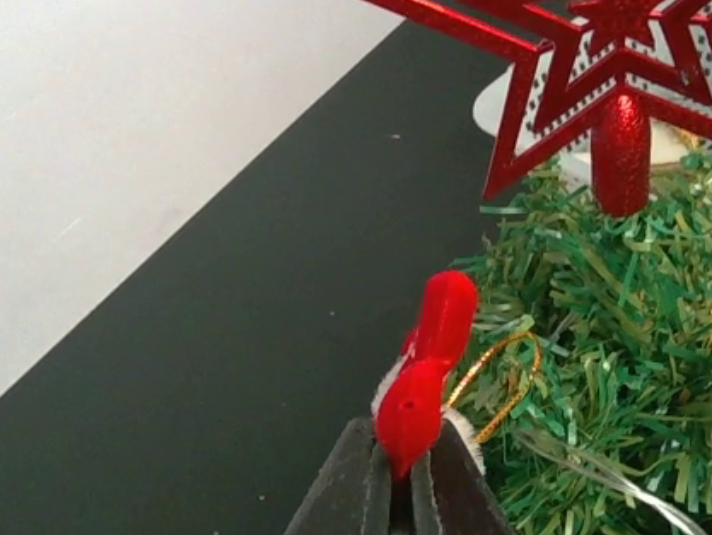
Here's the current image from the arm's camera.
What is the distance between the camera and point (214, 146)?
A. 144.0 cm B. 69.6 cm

B. 69.6 cm

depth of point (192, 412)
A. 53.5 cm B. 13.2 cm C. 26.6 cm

A. 53.5 cm

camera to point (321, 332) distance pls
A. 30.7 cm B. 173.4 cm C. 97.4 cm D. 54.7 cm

D. 54.7 cm

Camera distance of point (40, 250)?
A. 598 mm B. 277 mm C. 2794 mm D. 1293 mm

A. 598 mm

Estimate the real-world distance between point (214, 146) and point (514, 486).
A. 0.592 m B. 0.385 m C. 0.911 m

A. 0.592 m

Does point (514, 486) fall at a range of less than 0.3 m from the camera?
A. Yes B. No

A. Yes

